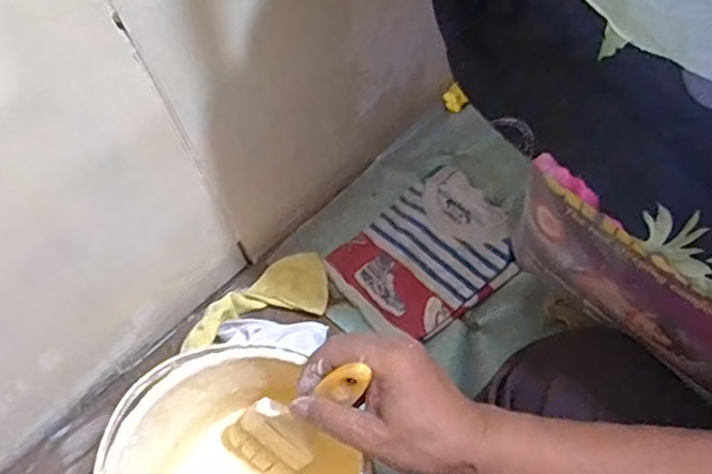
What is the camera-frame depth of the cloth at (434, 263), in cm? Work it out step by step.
Edge pixels: (361, 314), (497, 203)
Actual size across the line of sight: about 20.0 cm
Apparent size = sqrt((497 - 361)^2 + (314 - 203)^2) = 176 px
Focal length: about 640 px
Depth = focal length * actual size / apparent size = 640 * 20.0 / 176 = 72.7 cm
